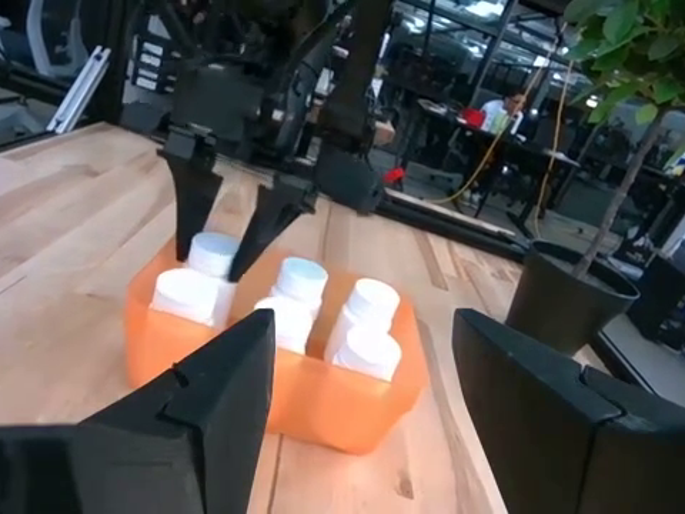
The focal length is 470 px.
Up/down (gripper camera) from the gripper's centerline to the basket at [291, 386]: down
end effector to the basket at [291, 386] axial: 13cm
lateral move to align with the basket at [291, 386]: left: 3cm
